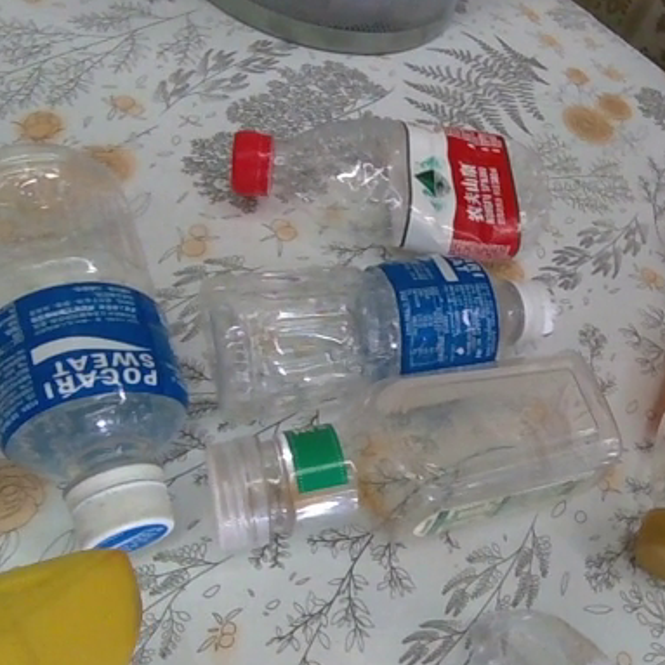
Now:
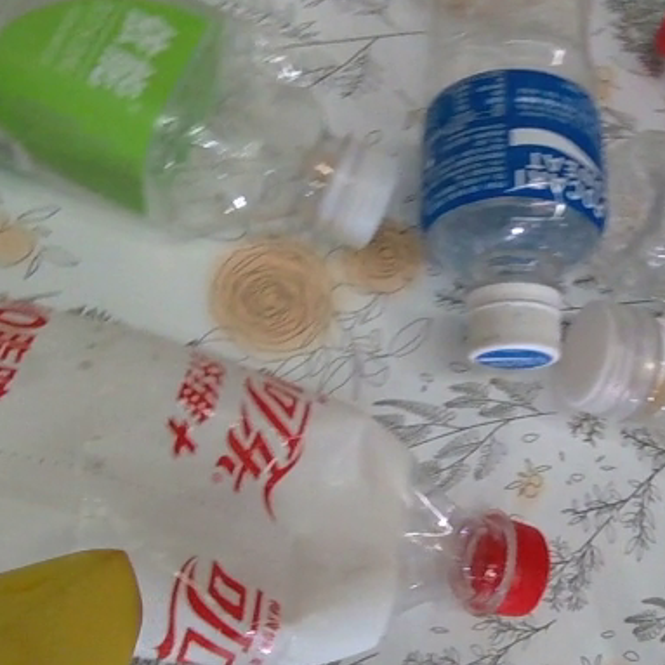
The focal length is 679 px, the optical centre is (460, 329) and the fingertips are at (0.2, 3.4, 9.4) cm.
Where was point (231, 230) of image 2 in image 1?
out of view
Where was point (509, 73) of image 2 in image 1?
[18, 302]
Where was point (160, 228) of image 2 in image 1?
out of view
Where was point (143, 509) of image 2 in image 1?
out of view
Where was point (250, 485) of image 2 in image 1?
out of view
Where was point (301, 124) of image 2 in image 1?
out of view
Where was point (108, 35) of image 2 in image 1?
out of view
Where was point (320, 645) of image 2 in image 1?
out of view
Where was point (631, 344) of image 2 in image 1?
[235, 477]
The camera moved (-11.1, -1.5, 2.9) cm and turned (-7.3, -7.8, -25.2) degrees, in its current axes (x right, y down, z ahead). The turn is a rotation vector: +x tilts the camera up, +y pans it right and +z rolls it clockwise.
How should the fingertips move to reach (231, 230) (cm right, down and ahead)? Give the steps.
In image 1: out of view, so can't triangulate
Depth by eye ≈ 21.6 cm
Right of the camera = (x − centre x) × depth / focal length = (231 − 460) × 21.6 / 679 = -7.3 cm
Down from the camera = (y − centre y) × depth / focal length = (230 − 329) × 21.6 / 679 = -3.1 cm
Offset = (right, down, depth) − fingertips = (-7.3, -3.1, 21.6) − (0.2, 3.4, 9.4) = (-7.5, -6.5, 12.2) cm
If I closed now, would that point be between the fingertips? no
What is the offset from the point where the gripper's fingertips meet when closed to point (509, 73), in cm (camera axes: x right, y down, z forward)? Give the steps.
In image 1: (18, 302)
Lens distortion: small
With the camera's turn undone = (18, 302) rotated by (7.3, 7.8, 25.2) degrees = (195, 62)
Shift in x = 195 − 509 = -314 px
Pixels from centre = 195 − 460 = -265 px
Depth = (focal length × move right − pixels from centre × move ahead) / shift = (679 × (-11.1) − (-265) × 2.9) / (-314) = (-7536.9 − (-768.5)) / (-314) = -6768.4 / (-314) = 21.6 cm
Right of the camera = (x − centre x) × depth / focal length = (509 − 460) × 21.6 / 679 = 1.6 cm
Down from the camera = (y − centre y) × depth / focal length = (73 − 329) × 21.6 / 679 = -8.1 cm
Offset = (right, down, depth) − fingertips = (1.6, -8.1, 21.6) − (0.2, 3.4, 9.4) = (1.4, -11.5, 12.2) cm
If I closed now, would that point be between the fingertips? no
